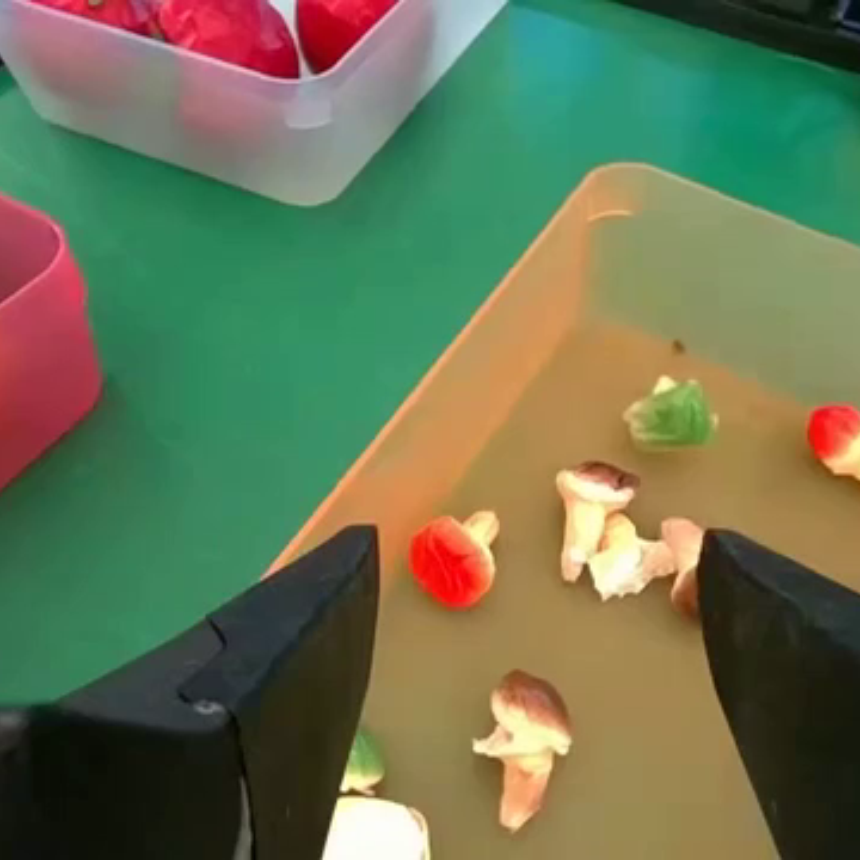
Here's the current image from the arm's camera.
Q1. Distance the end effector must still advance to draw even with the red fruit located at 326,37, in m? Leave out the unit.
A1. 0.305

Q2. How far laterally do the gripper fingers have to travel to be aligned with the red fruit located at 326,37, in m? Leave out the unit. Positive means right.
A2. -0.073

